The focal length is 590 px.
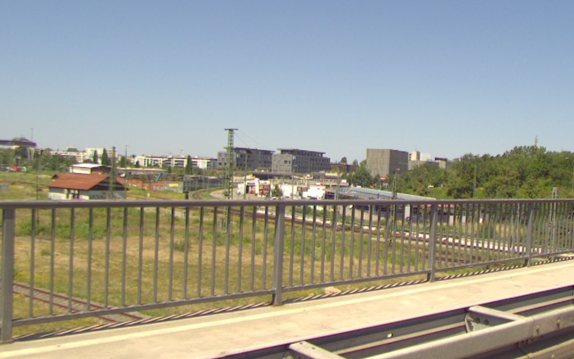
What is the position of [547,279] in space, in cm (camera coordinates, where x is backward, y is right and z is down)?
(-752, 342, 126)

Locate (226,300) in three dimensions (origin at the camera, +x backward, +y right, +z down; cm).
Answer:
(-4220, -413, 817)

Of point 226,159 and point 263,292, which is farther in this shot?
point 226,159

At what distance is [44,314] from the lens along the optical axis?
37.6m

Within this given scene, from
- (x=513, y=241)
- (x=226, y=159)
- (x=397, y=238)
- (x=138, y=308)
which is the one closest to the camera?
(x=397, y=238)

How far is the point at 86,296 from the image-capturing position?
4383 centimetres

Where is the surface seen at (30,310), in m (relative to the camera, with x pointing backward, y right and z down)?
(-38.85, -16.03, 7.93)

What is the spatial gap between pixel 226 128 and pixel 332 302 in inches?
1525

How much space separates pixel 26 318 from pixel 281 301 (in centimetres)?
1624

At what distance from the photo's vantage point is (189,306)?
4027cm

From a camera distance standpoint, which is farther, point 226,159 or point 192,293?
point 226,159

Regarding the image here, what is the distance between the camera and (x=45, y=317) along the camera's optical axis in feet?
122

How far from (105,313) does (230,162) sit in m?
38.3

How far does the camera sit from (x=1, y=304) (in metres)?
40.1

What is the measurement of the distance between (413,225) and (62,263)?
54.1m

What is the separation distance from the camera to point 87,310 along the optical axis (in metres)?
40.8

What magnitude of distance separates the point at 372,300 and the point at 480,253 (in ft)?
122

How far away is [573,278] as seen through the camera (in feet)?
25.0

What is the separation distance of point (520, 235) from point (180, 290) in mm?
39348

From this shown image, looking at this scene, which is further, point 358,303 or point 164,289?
point 164,289

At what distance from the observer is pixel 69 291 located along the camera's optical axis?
45.4 m

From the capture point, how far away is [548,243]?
347 inches

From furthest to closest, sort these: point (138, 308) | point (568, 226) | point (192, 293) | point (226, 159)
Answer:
1. point (226, 159)
2. point (192, 293)
3. point (138, 308)
4. point (568, 226)
